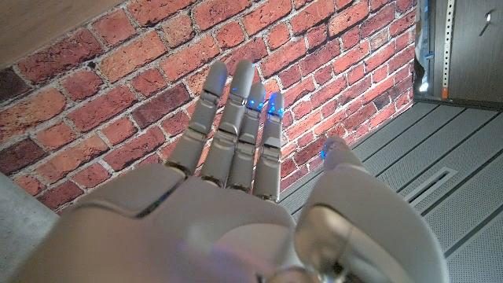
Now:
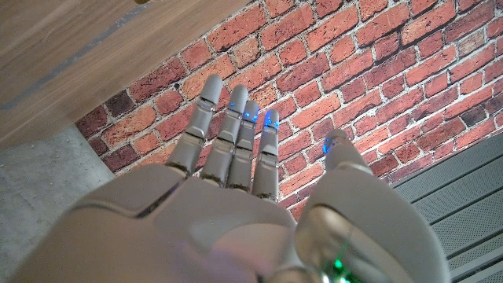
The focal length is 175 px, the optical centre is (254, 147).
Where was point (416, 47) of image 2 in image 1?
[340, 39]
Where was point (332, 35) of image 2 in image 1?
[268, 20]
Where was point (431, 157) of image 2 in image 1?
[354, 136]
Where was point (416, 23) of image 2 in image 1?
[339, 16]
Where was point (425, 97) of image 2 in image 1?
[348, 85]
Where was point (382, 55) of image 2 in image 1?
[313, 44]
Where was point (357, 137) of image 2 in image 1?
[295, 120]
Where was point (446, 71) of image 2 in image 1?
[363, 62]
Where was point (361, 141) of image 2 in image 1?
[300, 124]
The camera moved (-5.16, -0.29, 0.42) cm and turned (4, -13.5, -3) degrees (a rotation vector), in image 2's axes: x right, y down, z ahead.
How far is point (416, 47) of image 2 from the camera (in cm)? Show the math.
In image 1: (340, 39)
Lens distortion: small, but non-square pixels can throw off triangulation
Depth ≈ 59.5 cm
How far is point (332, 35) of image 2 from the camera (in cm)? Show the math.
In image 1: (268, 20)
Lens distortion: small, but non-square pixels can throw off triangulation
Depth ≈ 56.2 cm
